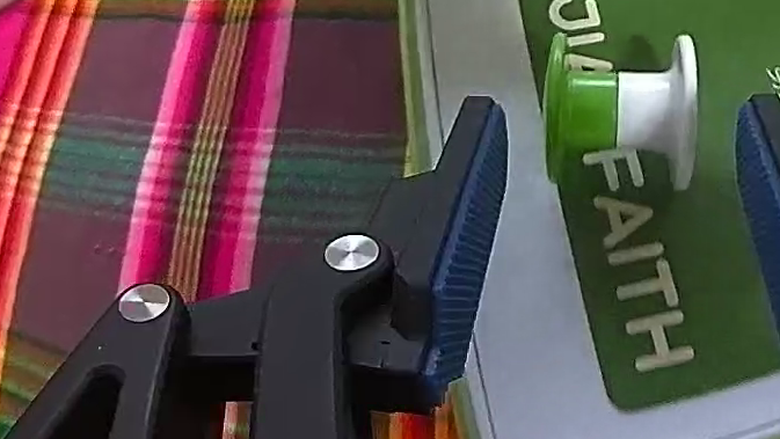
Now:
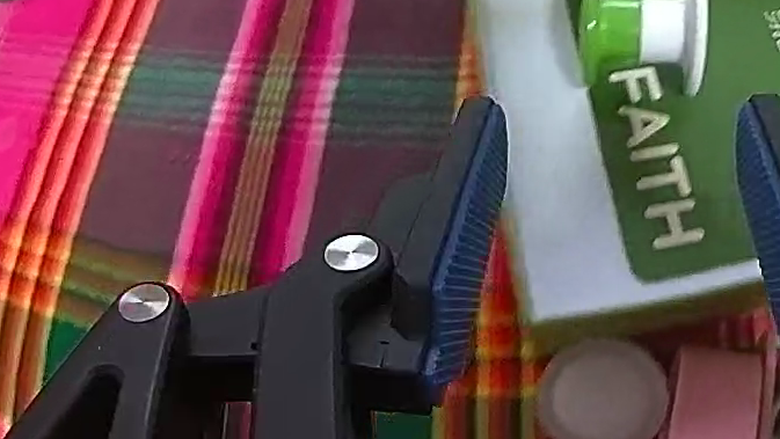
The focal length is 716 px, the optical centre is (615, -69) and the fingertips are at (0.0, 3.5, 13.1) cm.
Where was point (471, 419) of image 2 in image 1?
out of view
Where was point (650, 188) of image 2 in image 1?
[632, 297]
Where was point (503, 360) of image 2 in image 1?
out of view
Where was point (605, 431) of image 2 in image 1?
out of view
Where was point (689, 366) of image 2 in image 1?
out of view
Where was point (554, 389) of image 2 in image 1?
out of view
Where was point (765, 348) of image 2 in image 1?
out of view
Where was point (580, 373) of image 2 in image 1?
out of view
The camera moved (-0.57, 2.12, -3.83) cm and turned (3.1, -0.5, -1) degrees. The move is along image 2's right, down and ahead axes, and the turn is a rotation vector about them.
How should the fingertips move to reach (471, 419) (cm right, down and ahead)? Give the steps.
Match in image 1: out of view, so can't triangulate
Depth by eye ≈ 13.1 cm
Right of the camera ≈ -3.2 cm
Down from the camera ≈ 11.0 cm
Offset = (right, down, depth) - fingertips = (-3.2, 11.0, 13.1) - (0.0, 3.5, 13.1) = (-3.2, 7.5, 0.0) cm
Between the fingers? no
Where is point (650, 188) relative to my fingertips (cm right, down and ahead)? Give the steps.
Match in image 1: (632, 297)
Lens distortion: too large to triangulate
Depth by eye ≈ 17.4 cm
Right of the camera ≈ 0.9 cm
Down from the camera ≈ 6.5 cm
Offset = (right, down, depth) - fingertips = (0.9, 6.5, 17.4) - (0.0, 3.5, 13.1) = (0.9, 3.0, 4.3) cm
Between the fingers? no
